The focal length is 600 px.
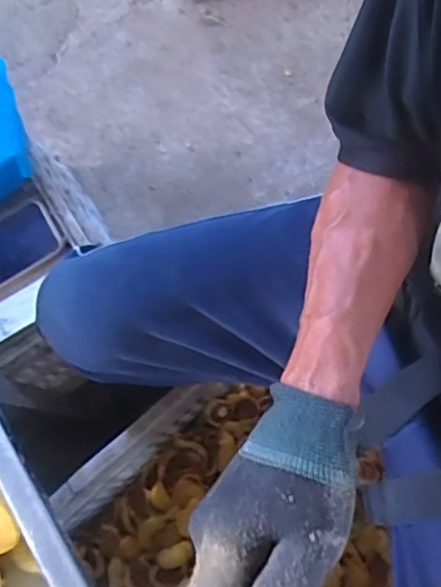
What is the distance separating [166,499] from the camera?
76.8 cm

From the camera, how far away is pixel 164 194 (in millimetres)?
1012

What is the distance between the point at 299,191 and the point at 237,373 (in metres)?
0.58

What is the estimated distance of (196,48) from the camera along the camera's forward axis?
3.509 ft

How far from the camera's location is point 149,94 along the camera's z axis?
1.06m

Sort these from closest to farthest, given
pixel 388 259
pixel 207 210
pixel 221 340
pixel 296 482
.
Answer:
pixel 296 482 → pixel 388 259 → pixel 221 340 → pixel 207 210

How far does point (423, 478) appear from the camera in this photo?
1.612 feet

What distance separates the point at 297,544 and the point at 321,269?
159 mm

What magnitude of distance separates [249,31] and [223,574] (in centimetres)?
97.2

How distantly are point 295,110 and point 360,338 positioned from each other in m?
0.77

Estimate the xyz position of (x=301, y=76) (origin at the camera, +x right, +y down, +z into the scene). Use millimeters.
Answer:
(151, -405, 1070)

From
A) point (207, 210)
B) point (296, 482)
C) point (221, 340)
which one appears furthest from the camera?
point (207, 210)

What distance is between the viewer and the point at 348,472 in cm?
33.5

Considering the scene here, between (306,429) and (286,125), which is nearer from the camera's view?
(306,429)

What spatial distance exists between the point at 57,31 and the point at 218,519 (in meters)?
1.04

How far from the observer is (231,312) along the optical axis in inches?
19.02

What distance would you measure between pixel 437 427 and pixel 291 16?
34.74 inches

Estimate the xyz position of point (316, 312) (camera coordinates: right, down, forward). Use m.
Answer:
(0.061, 0.011, 0.379)

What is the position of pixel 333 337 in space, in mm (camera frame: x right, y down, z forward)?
(67, 25, 360)

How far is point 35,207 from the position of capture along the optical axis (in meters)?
0.74

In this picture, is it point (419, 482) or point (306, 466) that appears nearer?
point (306, 466)

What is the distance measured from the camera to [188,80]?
105.6cm

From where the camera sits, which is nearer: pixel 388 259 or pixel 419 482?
pixel 388 259
